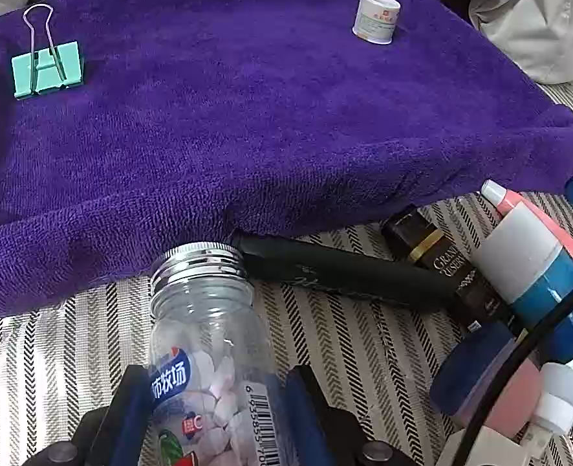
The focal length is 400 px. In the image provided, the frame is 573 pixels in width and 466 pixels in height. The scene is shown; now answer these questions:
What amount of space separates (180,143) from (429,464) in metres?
0.163

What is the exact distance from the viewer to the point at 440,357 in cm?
13.5

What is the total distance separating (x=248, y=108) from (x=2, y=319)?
0.147m

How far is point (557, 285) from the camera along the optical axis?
12.8cm

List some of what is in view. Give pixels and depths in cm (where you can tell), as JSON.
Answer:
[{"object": "clear candy jar", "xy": [217, 409]}, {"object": "black case", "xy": [353, 273], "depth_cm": 13.1}, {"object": "purple towel", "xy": [224, 137], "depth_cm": 17.7}]

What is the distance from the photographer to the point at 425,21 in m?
0.272

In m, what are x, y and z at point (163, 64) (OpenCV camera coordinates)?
(-0.067, -0.100, 0.208)

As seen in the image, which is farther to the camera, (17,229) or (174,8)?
(174,8)

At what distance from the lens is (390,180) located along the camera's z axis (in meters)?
0.145

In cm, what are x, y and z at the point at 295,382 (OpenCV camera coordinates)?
(0.3, 3.7, 9.5)

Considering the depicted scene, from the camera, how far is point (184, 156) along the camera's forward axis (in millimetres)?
167

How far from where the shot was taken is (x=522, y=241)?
13.7cm

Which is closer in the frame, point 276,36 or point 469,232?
point 469,232

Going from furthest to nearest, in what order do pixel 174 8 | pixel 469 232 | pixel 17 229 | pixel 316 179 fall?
pixel 174 8 → pixel 469 232 → pixel 316 179 → pixel 17 229

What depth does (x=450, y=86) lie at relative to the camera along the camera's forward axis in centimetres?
23.9

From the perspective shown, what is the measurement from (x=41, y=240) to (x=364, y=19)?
0.247 metres

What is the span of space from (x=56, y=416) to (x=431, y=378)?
13.0 cm

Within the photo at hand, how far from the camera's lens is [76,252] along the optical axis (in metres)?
0.109
